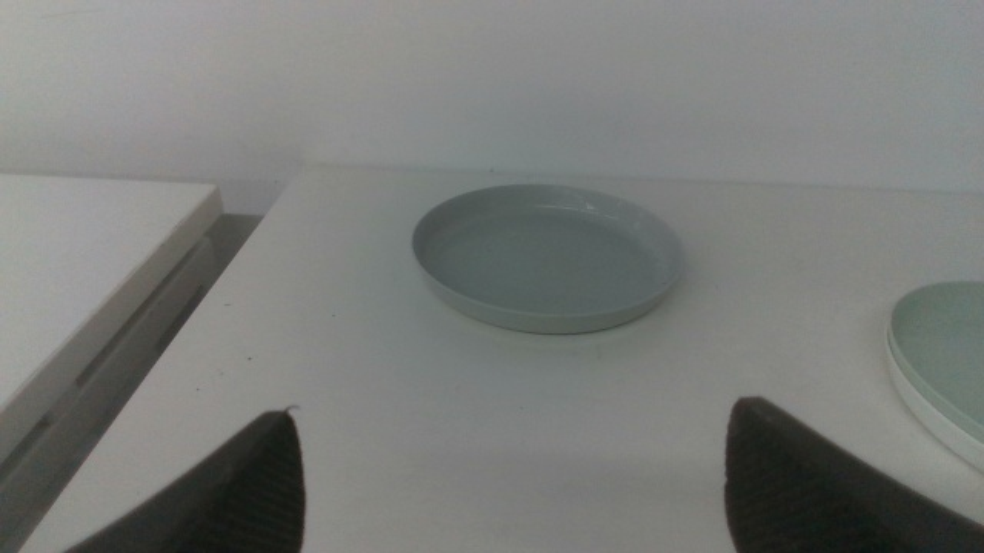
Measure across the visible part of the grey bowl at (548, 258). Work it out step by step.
Actual size: about 17.7 cm
Opposite edges: (417, 258), (681, 258)
Apparent size = 681 - 417 = 264 px
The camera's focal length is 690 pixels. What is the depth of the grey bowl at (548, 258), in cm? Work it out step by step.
Distance = focal length * actual size / apparent size = 690 * 17.7 / 264 = 46.3 cm
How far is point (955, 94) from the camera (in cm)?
56.5
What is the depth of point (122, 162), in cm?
62.9
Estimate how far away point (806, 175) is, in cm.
60.8
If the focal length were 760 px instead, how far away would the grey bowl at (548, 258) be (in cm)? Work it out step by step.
Distance = focal length * actual size / apparent size = 760 * 17.7 / 264 = 51.0 cm
